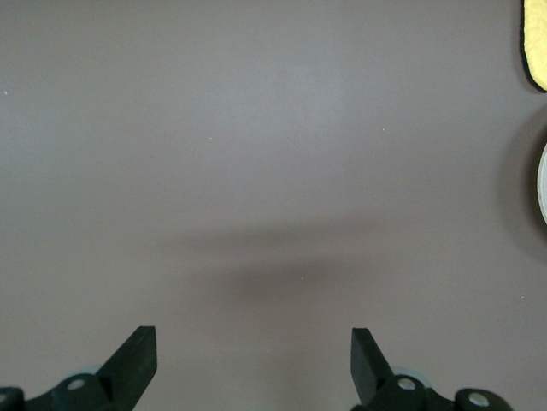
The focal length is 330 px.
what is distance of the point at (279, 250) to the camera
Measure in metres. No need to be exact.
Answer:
I'd say 0.57 metres.
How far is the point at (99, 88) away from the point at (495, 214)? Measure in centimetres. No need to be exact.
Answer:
Best guess: 68 centimetres.
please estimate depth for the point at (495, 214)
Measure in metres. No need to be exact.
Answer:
0.55 metres or so.
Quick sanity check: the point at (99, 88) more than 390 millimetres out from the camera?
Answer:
yes
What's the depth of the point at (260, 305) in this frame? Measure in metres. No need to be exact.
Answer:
Around 0.58 metres.
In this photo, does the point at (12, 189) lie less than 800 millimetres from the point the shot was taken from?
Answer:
yes
